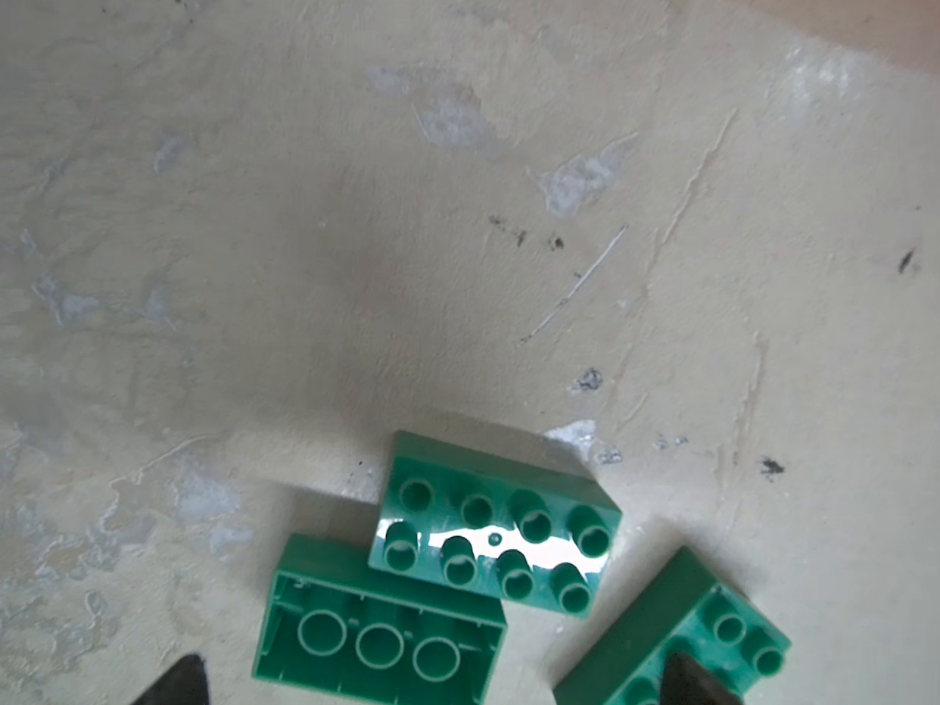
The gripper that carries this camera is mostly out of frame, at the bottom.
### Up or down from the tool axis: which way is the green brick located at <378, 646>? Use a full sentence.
For pointing at the green brick located at <378, 646>, the required vertical shift in the gripper's own frame is down.

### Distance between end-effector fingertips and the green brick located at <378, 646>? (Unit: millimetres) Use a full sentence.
Measured at the fingertips, my distance to the green brick located at <378, 646> is 53 mm.

